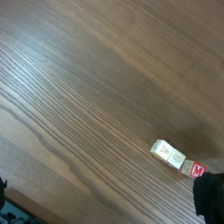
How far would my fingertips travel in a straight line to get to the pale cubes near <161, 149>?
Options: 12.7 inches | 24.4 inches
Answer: 12.7 inches
